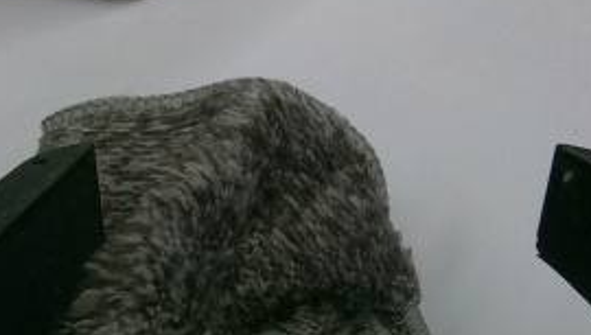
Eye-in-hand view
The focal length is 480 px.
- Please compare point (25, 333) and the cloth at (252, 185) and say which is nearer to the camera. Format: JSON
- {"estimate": "point (25, 333)"}
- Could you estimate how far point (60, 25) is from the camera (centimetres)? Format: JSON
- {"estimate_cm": 27}
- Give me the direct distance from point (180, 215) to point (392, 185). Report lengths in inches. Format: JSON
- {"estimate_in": 5}
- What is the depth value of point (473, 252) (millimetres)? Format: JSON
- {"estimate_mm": 175}
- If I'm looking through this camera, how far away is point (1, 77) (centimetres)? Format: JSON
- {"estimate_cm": 24}
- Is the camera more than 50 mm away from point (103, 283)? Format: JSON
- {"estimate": true}
